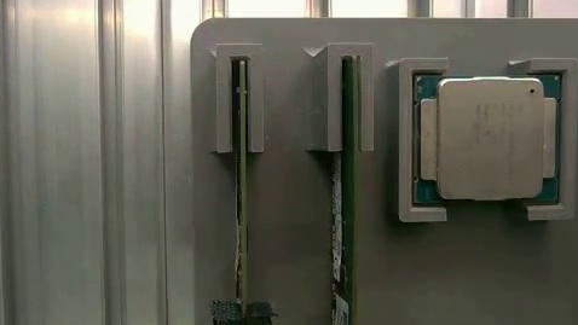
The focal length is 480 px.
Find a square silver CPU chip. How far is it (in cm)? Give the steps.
Pixel: (491, 117)
Endpoints: (490, 77), (490, 199)
Apparent size = 199 - 77 = 122 px
Real size ≈ 4.3 cm
Distance = focal length × real size / apparent size = 480 × 4.3 / 122 = 16.9 cm
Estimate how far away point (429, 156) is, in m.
0.167
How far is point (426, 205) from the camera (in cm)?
17.0
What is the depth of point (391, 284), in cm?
18.1
